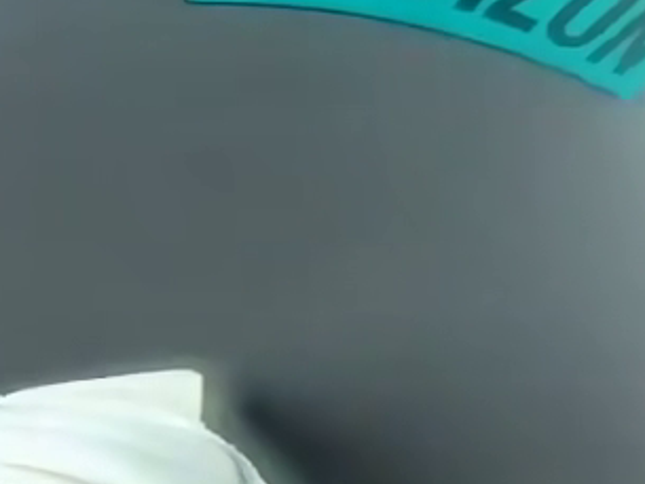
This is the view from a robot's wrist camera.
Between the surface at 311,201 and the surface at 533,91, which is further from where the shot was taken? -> The surface at 533,91
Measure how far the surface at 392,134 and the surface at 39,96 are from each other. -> 0.187 m
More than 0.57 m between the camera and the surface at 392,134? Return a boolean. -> False
